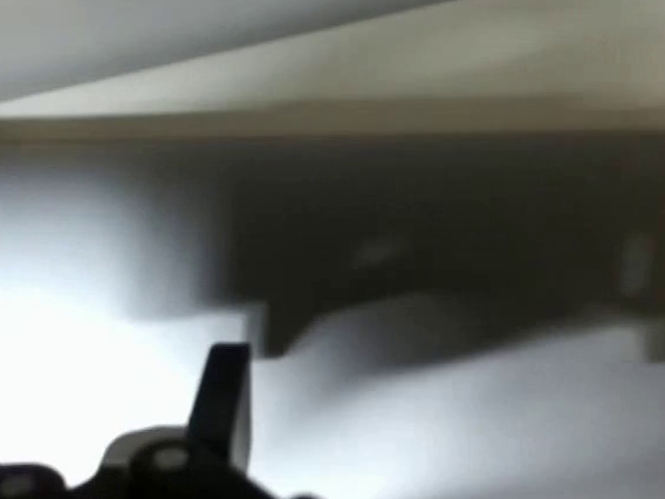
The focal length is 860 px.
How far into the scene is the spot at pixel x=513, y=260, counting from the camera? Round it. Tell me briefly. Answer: Around 7 inches.
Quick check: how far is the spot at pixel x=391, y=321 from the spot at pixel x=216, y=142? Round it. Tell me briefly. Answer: Just about 2 inches.
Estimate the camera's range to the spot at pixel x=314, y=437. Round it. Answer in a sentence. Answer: It's roughly 7 inches from the lens.
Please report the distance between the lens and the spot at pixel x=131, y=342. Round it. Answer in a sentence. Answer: The depth is 7 inches.
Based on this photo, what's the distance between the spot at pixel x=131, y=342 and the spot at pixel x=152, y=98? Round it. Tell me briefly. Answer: Around 2 inches, point to point.
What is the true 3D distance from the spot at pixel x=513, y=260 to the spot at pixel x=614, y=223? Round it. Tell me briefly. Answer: roughly 1 inch
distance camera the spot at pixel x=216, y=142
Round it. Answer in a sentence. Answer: The depth is 7 inches.
